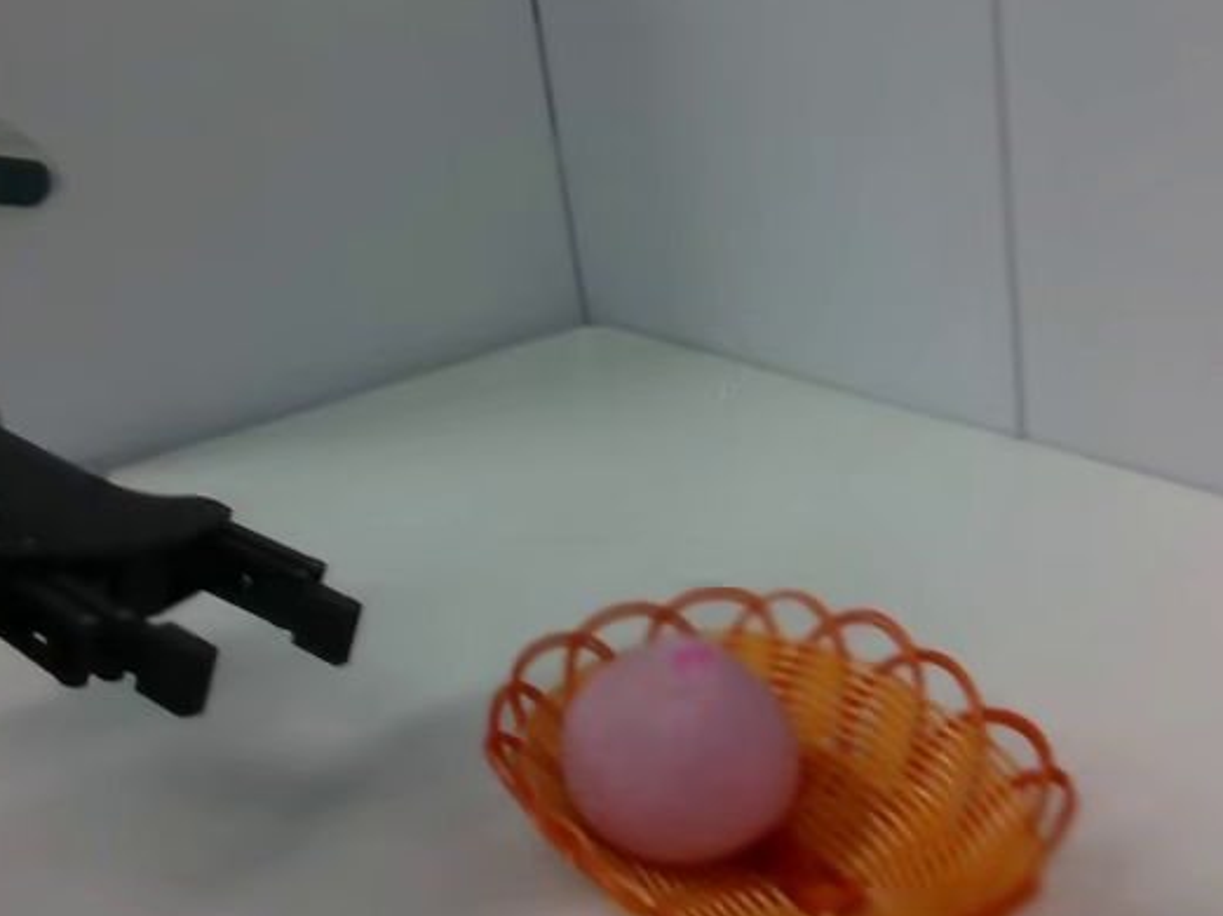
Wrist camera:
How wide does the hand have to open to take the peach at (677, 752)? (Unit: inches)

Roughly 2.5 inches

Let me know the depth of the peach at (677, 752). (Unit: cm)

Roughly 37.9 centimeters

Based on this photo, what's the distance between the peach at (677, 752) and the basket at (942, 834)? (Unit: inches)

Roughly 2.8 inches

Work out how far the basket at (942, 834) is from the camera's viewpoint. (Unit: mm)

Roughly 376 millimeters

